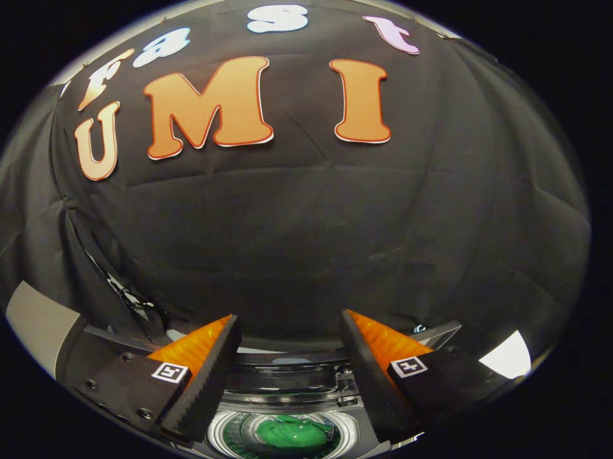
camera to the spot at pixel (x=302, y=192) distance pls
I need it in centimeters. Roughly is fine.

57

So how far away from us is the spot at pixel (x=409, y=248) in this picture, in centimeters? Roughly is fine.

69

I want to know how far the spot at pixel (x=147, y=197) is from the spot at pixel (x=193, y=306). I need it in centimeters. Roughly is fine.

61

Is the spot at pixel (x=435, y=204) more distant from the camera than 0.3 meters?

yep

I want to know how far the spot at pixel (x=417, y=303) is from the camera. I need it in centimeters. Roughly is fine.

84

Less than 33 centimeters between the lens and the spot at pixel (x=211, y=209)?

nope

